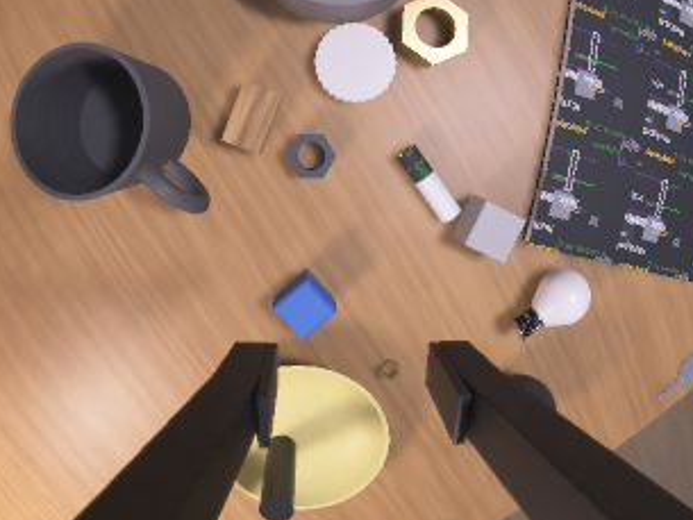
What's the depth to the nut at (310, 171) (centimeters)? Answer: Depth: 29 cm.
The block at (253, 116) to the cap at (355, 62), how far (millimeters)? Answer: I'd say 68 mm.
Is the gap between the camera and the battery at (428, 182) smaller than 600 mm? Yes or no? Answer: yes
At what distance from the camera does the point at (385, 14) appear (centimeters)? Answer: That's 28 cm.
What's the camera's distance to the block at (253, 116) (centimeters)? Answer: Approximately 27 cm.
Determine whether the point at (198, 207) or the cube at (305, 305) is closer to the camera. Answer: The point at (198, 207) is closer.
